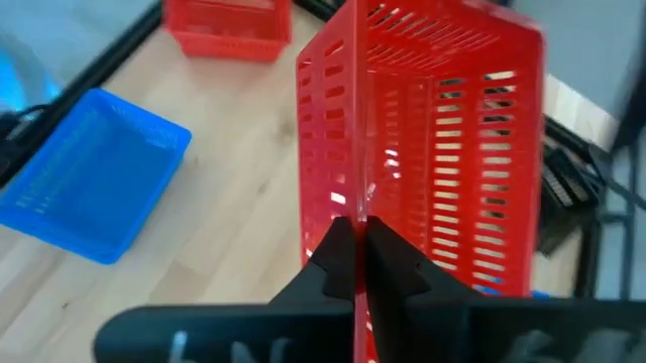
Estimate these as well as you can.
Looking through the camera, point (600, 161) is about 57 centimeters away.
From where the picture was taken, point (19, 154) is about 35 centimeters away.
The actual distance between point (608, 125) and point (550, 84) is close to 14 centimeters.
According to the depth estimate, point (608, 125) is 64 centimeters from the camera.
